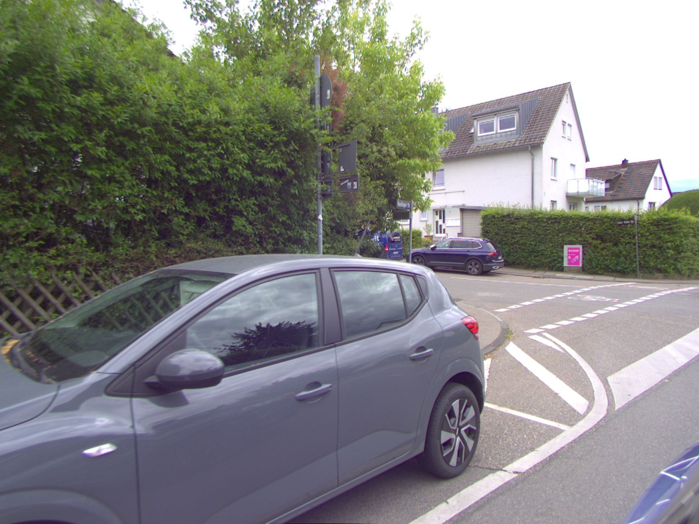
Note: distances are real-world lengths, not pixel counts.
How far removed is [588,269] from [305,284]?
2211 cm

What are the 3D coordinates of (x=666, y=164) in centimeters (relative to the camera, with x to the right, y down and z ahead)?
(3632, -1080, 5189)

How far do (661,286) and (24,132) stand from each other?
18593mm

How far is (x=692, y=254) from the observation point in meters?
21.6

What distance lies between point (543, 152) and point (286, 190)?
25.3 metres

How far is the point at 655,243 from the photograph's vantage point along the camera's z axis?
68.3 ft

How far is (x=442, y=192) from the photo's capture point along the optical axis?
3225 cm

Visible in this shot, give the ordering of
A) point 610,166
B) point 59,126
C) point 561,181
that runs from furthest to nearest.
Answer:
1. point 610,166
2. point 561,181
3. point 59,126

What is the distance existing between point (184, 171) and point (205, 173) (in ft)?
0.82

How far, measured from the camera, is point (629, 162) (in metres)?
53.5

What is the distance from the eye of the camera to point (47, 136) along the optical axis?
416cm

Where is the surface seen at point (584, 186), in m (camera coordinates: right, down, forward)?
(16.19, -5.06, 30.91)

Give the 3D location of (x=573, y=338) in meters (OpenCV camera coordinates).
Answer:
(4.01, 1.33, 8.06)

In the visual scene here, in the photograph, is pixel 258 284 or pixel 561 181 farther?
pixel 561 181

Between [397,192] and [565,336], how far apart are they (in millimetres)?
5882

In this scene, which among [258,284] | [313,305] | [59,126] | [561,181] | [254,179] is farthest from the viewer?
[561,181]

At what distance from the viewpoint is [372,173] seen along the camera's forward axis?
10.6 metres

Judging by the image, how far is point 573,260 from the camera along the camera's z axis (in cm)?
2136

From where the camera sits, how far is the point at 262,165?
598cm

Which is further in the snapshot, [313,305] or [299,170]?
[299,170]

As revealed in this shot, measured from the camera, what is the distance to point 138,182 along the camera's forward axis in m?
4.98

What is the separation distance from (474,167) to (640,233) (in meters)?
12.1

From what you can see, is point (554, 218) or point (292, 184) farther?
point (554, 218)
